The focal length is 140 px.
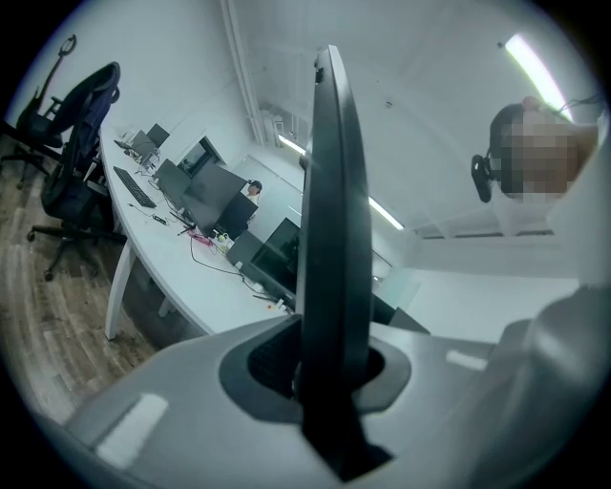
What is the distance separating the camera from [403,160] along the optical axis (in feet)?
7.27

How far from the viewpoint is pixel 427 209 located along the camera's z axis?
2727mm

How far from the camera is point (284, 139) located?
9.088 ft

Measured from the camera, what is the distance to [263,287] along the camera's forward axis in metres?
0.92

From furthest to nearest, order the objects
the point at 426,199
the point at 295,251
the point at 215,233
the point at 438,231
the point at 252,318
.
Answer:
the point at 438,231, the point at 426,199, the point at 215,233, the point at 295,251, the point at 252,318

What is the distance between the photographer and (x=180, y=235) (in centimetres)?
67.0

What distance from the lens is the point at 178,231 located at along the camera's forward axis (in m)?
0.67

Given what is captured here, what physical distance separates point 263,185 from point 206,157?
179.9cm

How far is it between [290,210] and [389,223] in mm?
2761

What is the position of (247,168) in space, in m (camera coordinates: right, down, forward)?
(-1.645, -2.095, 3.493)

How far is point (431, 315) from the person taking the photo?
203.7 cm

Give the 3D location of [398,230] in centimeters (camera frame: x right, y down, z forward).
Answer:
(263.0, -42.0, 376.8)

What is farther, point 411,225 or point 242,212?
point 411,225

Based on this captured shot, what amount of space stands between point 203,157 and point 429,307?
6303mm

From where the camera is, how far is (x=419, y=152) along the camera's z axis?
1.85 metres

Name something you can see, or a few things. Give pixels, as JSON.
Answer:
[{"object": "keyboard", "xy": [134, 187]}]

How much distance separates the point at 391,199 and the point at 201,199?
3.86 m

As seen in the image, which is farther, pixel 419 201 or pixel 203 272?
pixel 419 201
